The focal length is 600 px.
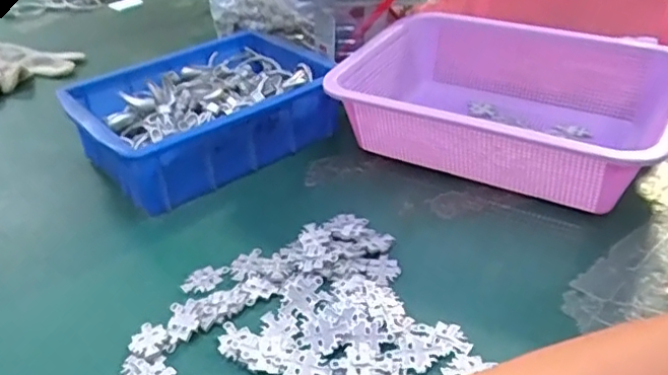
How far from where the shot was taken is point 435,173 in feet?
1.848

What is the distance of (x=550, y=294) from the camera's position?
430 millimetres

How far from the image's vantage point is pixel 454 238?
47.8 centimetres

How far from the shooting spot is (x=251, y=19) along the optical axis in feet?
2.291

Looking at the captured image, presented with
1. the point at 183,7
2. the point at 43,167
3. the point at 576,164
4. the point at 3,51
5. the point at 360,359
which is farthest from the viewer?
the point at 183,7

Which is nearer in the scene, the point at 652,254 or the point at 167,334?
the point at 167,334

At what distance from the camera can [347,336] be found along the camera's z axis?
1.292 feet

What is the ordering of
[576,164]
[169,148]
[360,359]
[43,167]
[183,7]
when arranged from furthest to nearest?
[183,7], [43,167], [169,148], [576,164], [360,359]

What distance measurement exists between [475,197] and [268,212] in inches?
7.23

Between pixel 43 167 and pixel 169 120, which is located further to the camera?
pixel 43 167

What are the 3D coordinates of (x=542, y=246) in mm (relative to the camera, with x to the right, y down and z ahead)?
(164, 47, 468)

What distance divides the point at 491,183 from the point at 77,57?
0.582 m

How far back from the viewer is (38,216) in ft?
1.744

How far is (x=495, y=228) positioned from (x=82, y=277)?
0.329 m

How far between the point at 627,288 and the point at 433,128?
0.192 m

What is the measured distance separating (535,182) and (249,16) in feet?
1.264

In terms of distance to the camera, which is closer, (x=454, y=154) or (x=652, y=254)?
(x=652, y=254)

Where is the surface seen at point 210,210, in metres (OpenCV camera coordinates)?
(-0.110, 0.020, 0.533)

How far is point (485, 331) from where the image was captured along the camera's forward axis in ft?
1.319

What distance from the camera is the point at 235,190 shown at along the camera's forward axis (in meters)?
0.554

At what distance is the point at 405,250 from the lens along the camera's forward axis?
47.0 cm

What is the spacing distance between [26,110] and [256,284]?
0.445 m

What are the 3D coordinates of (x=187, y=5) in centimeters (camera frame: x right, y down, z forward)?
(-24.6, -30.6, 100.1)
